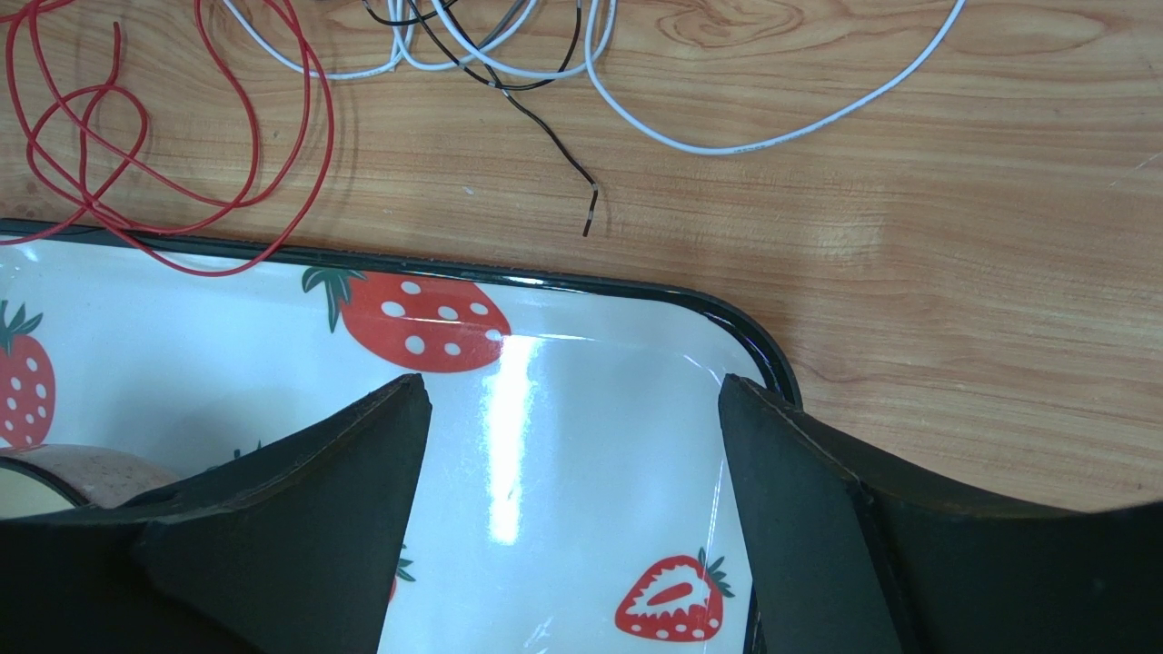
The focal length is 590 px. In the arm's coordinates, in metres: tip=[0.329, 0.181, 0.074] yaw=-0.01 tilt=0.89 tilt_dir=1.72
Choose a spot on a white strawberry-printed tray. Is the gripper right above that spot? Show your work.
White strawberry-printed tray: at (575, 555)
Spot straight below the gripper: (604, 374)
Error right in the picture ≈ -0.011 m
Error up in the picture ≈ -0.064 m
Picture right, in the arm's axes = (cos(yaw), sin(yaw)) = (cos(-0.01), sin(-0.01)) = (1.000, -0.010)
Picture up, in the arm's axes = (-sin(yaw), cos(yaw)) = (0.010, 1.000)
Move = error right × picture right + error up × picture up = -0.011 × (1.000, -0.010) + (-0.064) × (0.010, 1.000) = (-0.012, -0.064) m
Goal = tip + move = (0.329, 0.181) + (-0.012, -0.064) = (0.317, 0.117) m
Distance to move = √((-0.012)² + (-0.064)²) = 0.065 m
Lined up (within 0.02 m)? 0.065 ≥ 0.02, so no
